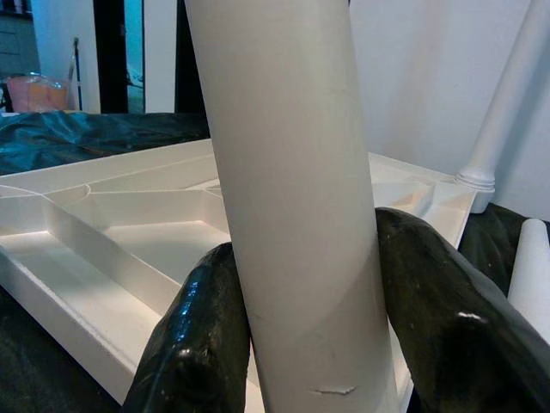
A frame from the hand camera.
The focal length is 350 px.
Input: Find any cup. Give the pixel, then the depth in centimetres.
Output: Cup not visible
